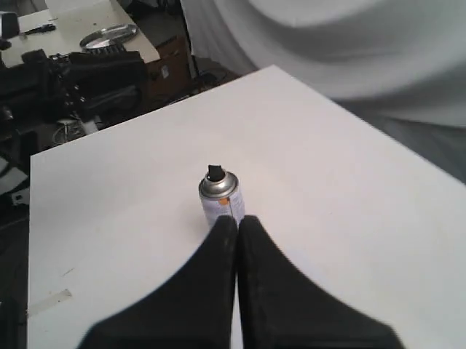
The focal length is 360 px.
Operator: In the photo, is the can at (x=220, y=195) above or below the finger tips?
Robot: Above
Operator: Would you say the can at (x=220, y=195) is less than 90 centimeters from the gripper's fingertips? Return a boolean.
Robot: True
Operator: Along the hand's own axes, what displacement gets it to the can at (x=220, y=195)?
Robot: Left 1.4 centimeters, down 14.7 centimeters, forward 35.0 centimeters
